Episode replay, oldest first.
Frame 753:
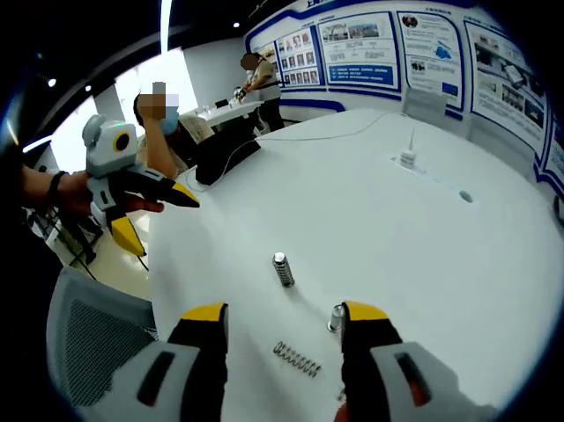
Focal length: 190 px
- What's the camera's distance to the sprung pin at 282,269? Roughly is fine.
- Its depth is about 19 centimeters.
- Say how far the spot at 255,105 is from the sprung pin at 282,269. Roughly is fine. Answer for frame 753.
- I get 205 centimeters.
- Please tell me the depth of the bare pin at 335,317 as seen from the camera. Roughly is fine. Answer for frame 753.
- That's 13 centimeters.
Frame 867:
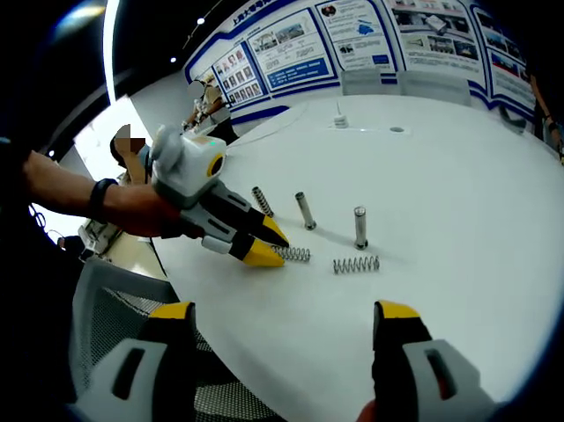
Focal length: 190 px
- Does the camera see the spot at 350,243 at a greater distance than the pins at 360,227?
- yes
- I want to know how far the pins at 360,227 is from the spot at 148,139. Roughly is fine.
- I'd say 472 centimeters.
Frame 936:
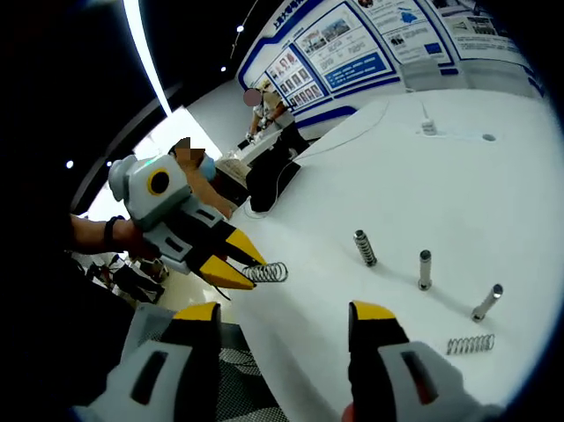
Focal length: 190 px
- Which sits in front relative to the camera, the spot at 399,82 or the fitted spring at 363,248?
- It looks like the fitted spring at 363,248 is nearer.
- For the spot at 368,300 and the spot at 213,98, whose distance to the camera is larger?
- The farther one is the spot at 213,98.
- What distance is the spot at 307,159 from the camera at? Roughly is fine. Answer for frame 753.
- Somewhere near 45 centimeters.
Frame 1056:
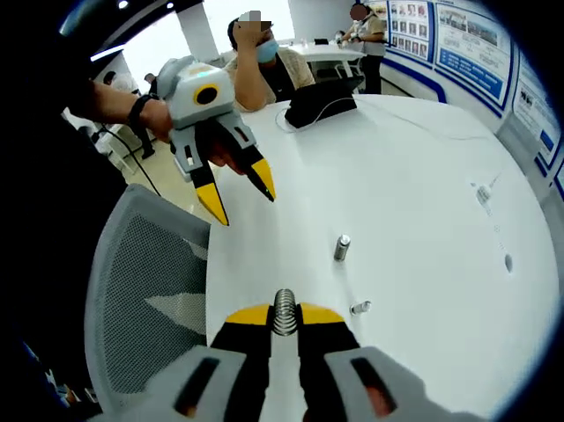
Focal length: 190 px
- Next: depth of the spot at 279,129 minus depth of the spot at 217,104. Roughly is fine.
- The spot at 279,129 sits 29 centimeters further back.
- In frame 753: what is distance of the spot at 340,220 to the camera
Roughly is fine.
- Estimated at 28 centimeters.
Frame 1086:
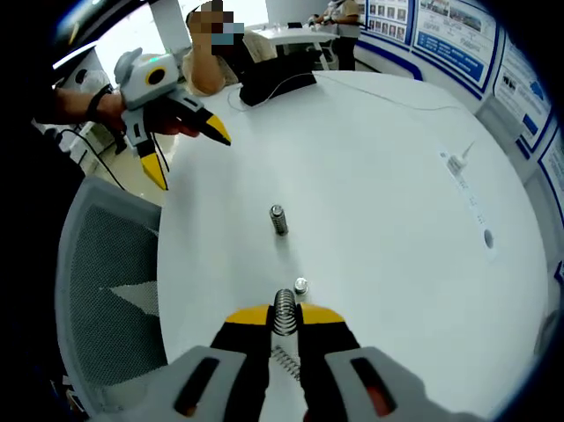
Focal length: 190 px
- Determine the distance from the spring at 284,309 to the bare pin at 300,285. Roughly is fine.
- They're about 6 centimeters apart.
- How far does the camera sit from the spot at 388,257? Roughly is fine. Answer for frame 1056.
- Depth: 24 centimeters.
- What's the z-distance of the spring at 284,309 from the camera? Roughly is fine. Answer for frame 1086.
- It's 11 centimeters away.
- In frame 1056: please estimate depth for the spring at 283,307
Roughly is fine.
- It's 11 centimeters away.
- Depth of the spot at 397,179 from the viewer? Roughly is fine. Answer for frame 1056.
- Somewhere near 31 centimeters.
